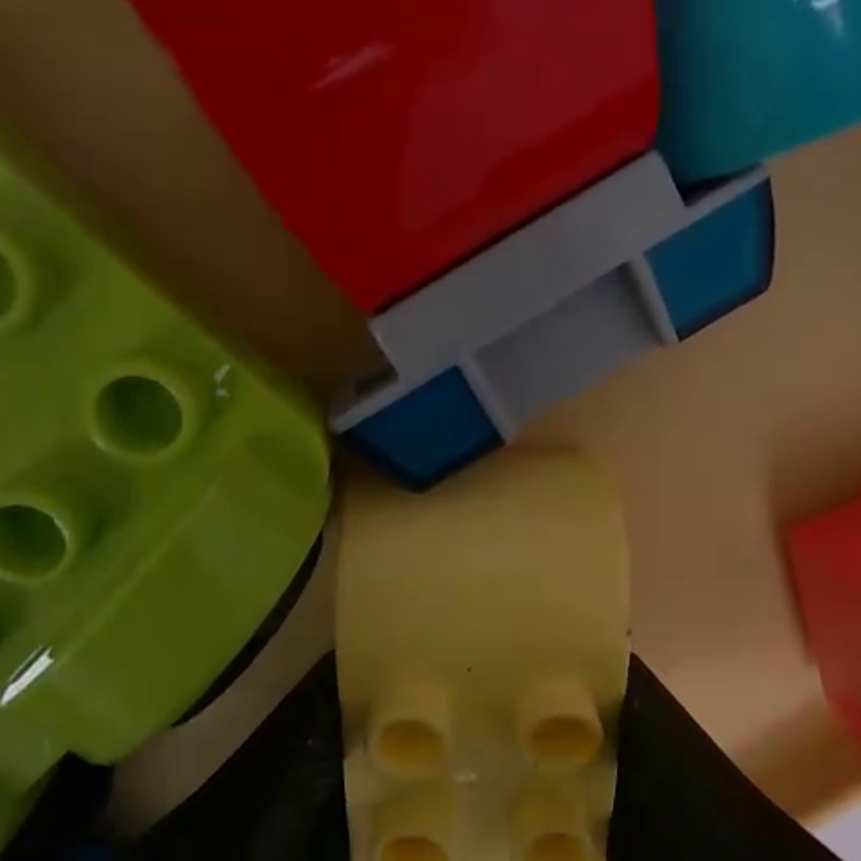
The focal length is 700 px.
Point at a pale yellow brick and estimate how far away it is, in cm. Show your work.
Location: (483, 582)
Edge pixels: (338, 656), (628, 656)
Span in pixels = 628 − 338 = 290 px
True span ≈ 3.0 cm
Distance = focal length × true span ÷ span in pixels = 700 × 3.0 ÷ 290 = 7.2 cm
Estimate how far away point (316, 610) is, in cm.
9.1
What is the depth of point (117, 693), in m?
0.061
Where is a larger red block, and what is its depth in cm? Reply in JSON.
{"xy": [440, 135], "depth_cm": 5.4}
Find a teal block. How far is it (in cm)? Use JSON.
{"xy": [833, 74], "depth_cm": 5.4}
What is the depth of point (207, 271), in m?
0.077
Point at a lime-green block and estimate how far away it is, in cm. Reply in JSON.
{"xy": [63, 451], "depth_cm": 5.9}
